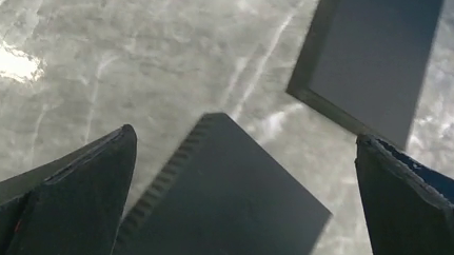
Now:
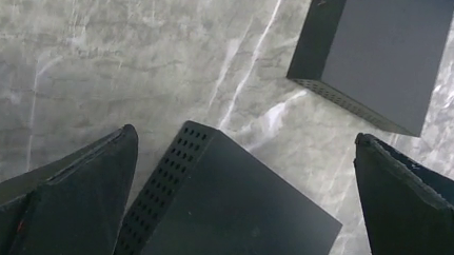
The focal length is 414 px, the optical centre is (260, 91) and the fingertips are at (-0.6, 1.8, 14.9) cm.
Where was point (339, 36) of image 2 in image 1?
[324, 57]
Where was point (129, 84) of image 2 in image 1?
[162, 81]
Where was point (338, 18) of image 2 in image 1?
[323, 44]
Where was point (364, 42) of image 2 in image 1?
[347, 65]
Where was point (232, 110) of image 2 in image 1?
[240, 111]
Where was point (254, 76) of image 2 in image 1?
[258, 87]
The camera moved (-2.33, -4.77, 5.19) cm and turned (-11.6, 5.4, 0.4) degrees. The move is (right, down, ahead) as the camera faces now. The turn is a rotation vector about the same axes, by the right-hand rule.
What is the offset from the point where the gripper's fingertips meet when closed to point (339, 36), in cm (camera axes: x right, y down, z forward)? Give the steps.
Match in image 1: (324, 57)
Lens distortion: small
Corrected for the turn = (324, 57) rotated by (11.6, -5.4, -0.4) degrees = (286, -30)
Disparity in y = -30 - 36 = -66 px
Pixels from centre = -30 - 91 = -121 px
Depth = (focal length * move down - pixels from centre * move ahead) / disparity = (414 * (-4.77) - (-121) * 5.19) / (-66) = (-1974.78 - (-627.99)) / (-66) = -1346.79 / (-66) = 20.4 cm
Right of the camera = (x - centre x) * depth / focal length = (339 - 260) * 20.4 / 414 = 3.9 cm
Down from the camera = (y - centre y) * depth / focal length = (36 - 91) * 20.4 / 414 = -2.7 cm
From the fingertips = (right, down, depth) - fingertips = (3.9, -2.7, 20.4) - (-0.6, 1.8, 14.9) = (4.5, -4.5, 5.5) cm
Would the fingertips close on that exact spot? no
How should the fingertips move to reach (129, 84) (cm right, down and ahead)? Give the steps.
Match in image 1: (162, 81)
Lens distortion: small
Corrected for the turn = (162, 81) rotated by (11.6, -5.4, -0.4) degrees = (116, -5)
Disparity in y = -5 - 84 = -89 px
Pixels from centre = -5 - 91 = -96 px
Depth = (focal length * move down - pixels from centre * move ahead) / disparity = (414 * (-4.77) - (-96) * 5.19) / (-89) = (-1974.78 - (-498.24)) / (-89) = -1476.54 / (-89) = 16.6 cm
Right of the camera = (x - centre x) * depth / focal length = (129 - 260) * 16.6 / 414 = -5.3 cm
Down from the camera = (y - centre y) * depth / focal length = (84 - 91) * 16.6 / 414 = -0.3 cm
From the fingertips = (right, down, depth) - fingertips = (-5.3, -0.3, 16.6) - (-0.6, 1.8, 14.9) = (-4.7, -2.1, 1.7) cm
Would the fingertips close on that exact spot? no
